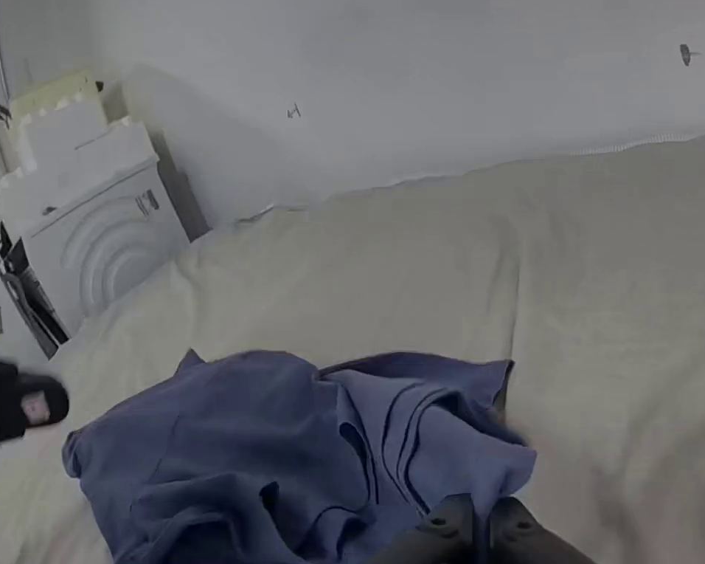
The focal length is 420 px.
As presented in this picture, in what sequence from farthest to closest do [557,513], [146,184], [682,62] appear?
[146,184] → [682,62] → [557,513]

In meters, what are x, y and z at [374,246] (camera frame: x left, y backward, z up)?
(-0.031, -0.592, 0.050)

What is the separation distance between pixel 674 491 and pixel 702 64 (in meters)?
0.835

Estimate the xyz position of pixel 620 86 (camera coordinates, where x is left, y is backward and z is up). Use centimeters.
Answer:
(-49.9, -65.8, 41.0)

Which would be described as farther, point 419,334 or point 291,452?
point 419,334

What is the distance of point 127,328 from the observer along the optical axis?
2.595 feet

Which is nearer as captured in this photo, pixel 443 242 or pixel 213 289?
pixel 443 242

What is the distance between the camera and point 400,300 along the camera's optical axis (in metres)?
0.412

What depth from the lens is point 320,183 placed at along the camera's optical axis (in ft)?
3.984

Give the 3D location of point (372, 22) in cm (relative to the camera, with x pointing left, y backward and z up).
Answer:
(-0.7, -88.9, 61.0)

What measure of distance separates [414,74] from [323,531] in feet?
3.093

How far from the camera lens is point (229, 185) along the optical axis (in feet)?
4.744

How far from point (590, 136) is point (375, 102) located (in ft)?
1.695

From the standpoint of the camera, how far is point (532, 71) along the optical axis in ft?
2.461

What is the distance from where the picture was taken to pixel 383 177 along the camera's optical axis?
1.084m

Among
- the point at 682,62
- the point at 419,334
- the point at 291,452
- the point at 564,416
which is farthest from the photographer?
the point at 682,62

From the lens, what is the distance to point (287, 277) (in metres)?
0.626

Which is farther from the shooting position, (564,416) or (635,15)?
(635,15)

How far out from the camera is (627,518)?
137mm

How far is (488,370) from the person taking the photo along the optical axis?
0.842 ft

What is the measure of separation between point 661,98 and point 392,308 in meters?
0.711

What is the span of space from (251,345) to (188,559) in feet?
0.924

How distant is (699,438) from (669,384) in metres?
0.043
